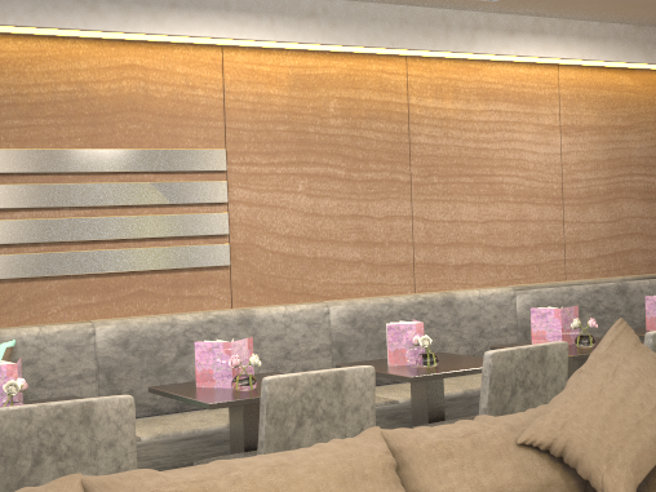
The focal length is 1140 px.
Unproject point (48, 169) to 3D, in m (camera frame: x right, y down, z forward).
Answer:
(-1.09, -0.30, 4.52)

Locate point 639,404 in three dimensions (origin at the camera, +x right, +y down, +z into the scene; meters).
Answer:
(0.82, 0.42, 2.98)

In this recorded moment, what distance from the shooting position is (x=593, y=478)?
2.93 meters

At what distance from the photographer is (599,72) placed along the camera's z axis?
6.06m

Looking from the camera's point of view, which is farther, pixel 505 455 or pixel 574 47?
pixel 574 47

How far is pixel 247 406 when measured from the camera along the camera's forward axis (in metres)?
3.89

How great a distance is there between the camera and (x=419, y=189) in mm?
5453

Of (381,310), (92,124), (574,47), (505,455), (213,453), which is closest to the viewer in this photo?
(505,455)

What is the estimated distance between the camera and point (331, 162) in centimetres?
520

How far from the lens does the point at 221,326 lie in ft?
15.5

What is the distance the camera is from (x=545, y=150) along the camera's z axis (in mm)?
5860

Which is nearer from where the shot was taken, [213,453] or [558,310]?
[213,453]

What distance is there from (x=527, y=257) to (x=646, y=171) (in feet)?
3.22

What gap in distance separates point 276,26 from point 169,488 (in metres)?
2.74

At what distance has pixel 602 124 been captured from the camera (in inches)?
239

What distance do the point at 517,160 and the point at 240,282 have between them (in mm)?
1663

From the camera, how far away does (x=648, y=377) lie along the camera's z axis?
9.91ft

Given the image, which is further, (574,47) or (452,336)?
(574,47)

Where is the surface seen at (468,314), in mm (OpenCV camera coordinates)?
(663, 323, 5380)

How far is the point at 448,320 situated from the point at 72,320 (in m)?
1.74

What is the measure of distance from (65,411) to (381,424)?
1.87m

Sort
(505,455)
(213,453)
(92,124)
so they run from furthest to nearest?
(92,124)
(213,453)
(505,455)

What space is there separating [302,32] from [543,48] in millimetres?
1366
